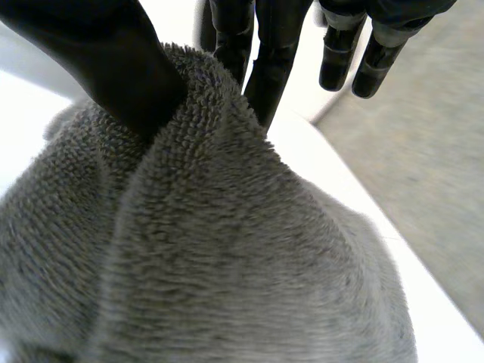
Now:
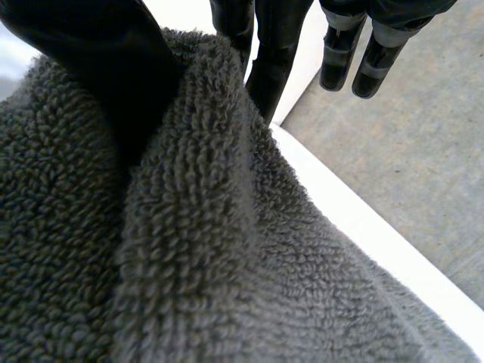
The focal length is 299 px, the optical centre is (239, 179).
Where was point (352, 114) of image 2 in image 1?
[380, 120]
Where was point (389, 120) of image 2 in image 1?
[415, 129]
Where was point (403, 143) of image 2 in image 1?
[424, 152]
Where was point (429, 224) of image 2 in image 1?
[434, 234]
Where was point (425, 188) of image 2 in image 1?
[437, 199]
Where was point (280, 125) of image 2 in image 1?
[314, 123]
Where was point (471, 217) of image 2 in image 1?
[477, 233]
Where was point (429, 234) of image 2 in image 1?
[433, 243]
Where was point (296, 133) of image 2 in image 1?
[326, 132]
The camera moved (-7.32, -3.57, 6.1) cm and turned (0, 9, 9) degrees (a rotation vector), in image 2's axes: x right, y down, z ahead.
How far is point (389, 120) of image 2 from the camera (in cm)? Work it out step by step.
In image 1: (415, 129)
Lens distortion: small
Without the rotation = (415, 129) rotated by (0, -9, -9) degrees = (348, 111)
Shift in x = 348 - 389 = -41 px
Pixels from centre = 348 - 239 = 109 px
Depth = (focal length * move right - pixels from centre * move ahead) / shift = (299 * (-7.32) - 109 * 6.1) / (-41) = (-2188.68 - 664.9) / (-41) = -2853.58 / (-41) = 69.6 cm
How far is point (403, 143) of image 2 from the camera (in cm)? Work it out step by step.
In image 1: (424, 152)
Lens distortion: small
Without the rotation = (424, 152) rotated by (0, -9, -9) degrees = (359, 131)
Shift in x = 359 - 403 = -44 px
Pixels from centre = 359 - 239 = 120 px
Depth = (focal length * move right - pixels from centre * move ahead) / shift = (299 * (-7.32) - 120 * 6.1) / (-44) = (-2188.68 - 732) / (-44) = -2920.68 / (-44) = 66.4 cm
